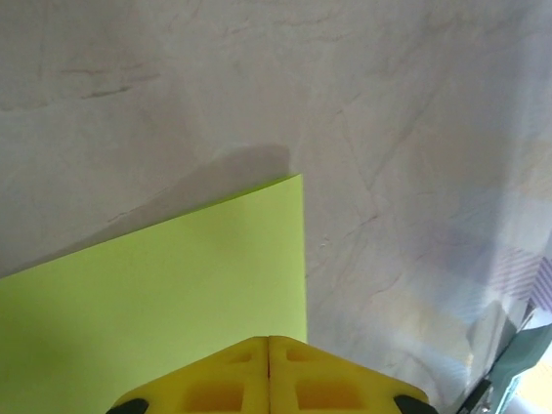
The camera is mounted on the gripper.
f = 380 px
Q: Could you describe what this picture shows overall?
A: The view looks down on a pale, marbled surface with a bright sheet lying on it. Yellow gripper fingers reach in from the bottom edge. A dark greenish item and a bit of purple striped material are partly visible at the right.
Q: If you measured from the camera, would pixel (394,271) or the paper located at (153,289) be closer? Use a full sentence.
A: Of pixel (394,271) and the paper located at (153,289), nearest the camera position is the paper located at (153,289).
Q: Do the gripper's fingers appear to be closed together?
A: Yes, they meet in the middle.
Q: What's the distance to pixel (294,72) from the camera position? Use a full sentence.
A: The camera sees pixel (294,72) at a depth of 11.4 cm.
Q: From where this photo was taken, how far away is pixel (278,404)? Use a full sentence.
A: The z-distance from the camera to pixel (278,404) is 6.2 cm.
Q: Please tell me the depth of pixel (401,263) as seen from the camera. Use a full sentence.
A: The distance between the lens and pixel (401,263) is 20.7 cm.
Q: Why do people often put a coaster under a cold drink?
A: It keeps moisture from the glass from leaving a ring on the furniture.
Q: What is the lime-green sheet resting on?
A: A pale, marbled surface.
